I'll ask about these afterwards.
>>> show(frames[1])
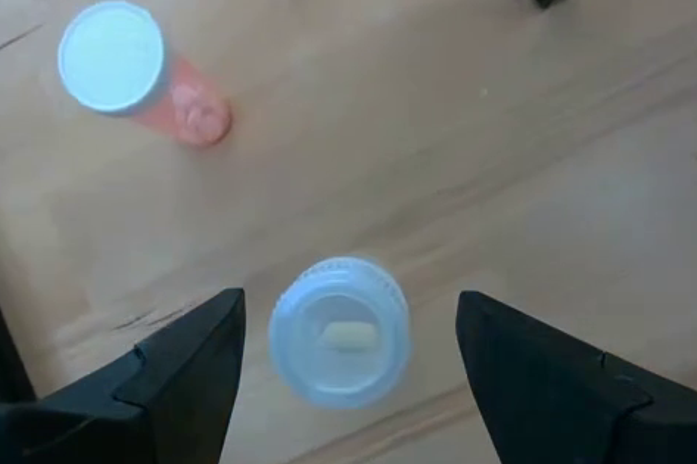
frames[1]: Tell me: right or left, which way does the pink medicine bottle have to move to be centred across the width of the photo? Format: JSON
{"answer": "right"}

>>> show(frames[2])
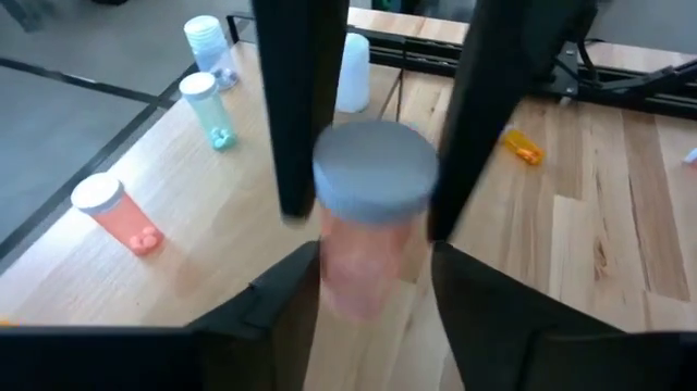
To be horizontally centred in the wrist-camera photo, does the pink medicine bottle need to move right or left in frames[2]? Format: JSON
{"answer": "right"}

